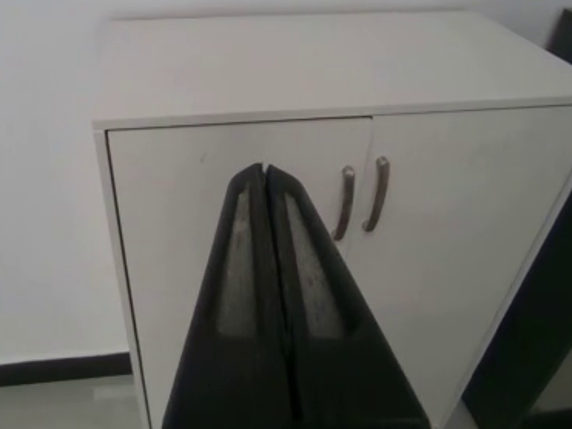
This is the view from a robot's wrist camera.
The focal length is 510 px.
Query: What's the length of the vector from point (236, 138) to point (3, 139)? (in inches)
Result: 16.6
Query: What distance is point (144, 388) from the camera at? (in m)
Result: 0.614
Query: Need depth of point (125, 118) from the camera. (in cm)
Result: 38.6
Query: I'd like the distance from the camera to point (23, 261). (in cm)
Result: 79.4
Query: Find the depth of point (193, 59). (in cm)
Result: 49.3
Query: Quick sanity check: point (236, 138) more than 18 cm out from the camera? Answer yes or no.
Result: yes
